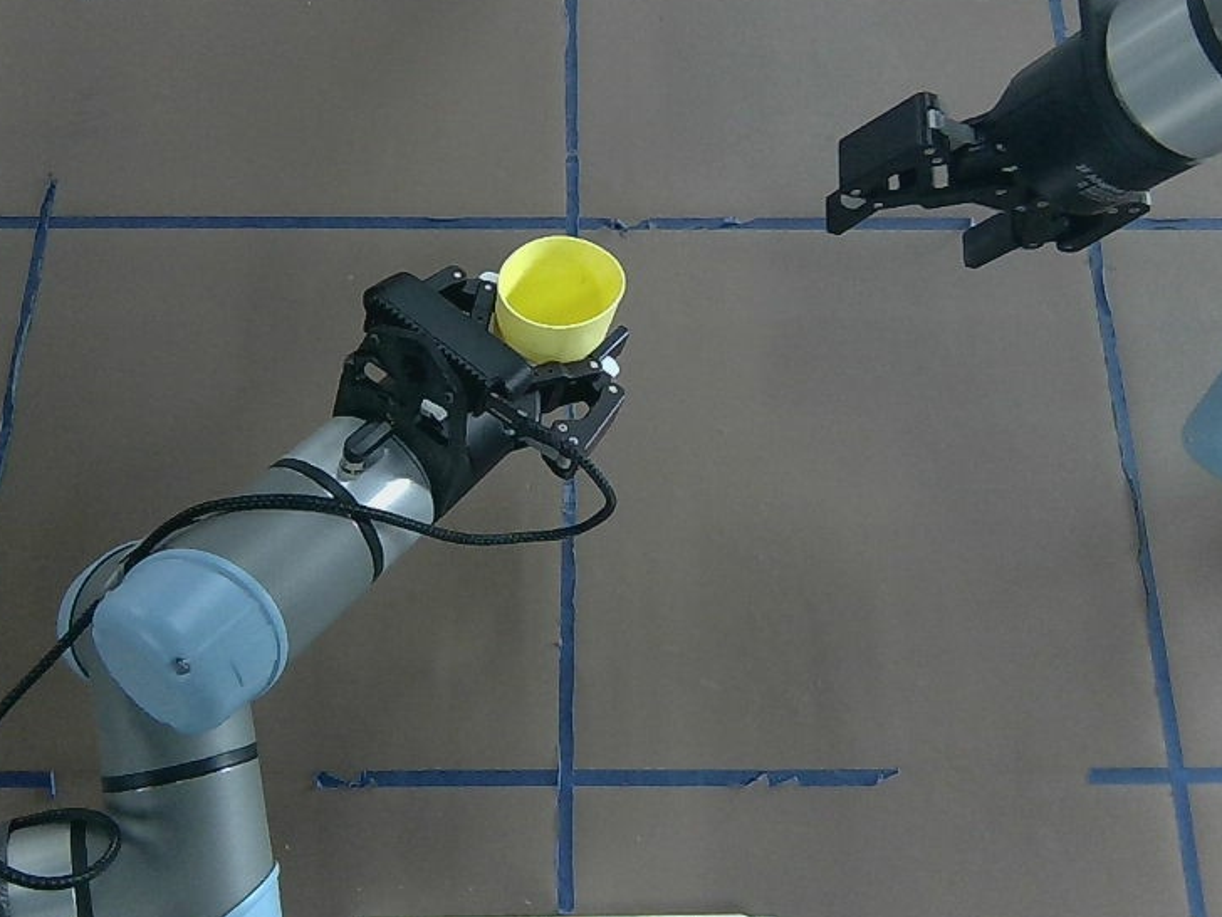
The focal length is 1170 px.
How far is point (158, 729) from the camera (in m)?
0.565
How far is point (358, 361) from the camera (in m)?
0.556
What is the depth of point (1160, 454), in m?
0.832
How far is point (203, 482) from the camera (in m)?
0.822
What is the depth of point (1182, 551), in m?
0.814
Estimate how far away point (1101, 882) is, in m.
0.736
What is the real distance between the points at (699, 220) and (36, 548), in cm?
52.8
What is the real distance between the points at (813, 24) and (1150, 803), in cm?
62.7
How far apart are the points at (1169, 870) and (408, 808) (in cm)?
48.1
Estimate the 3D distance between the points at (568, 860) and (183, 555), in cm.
36.4
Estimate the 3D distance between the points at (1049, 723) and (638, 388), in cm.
35.4
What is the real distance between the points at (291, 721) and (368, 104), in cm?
47.2
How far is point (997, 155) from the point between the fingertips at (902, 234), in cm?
10.9
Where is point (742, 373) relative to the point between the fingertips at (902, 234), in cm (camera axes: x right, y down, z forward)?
-6.0, 7.8, 21.7
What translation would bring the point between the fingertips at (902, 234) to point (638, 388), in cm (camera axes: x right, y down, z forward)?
-13.6, 8.9, 21.3
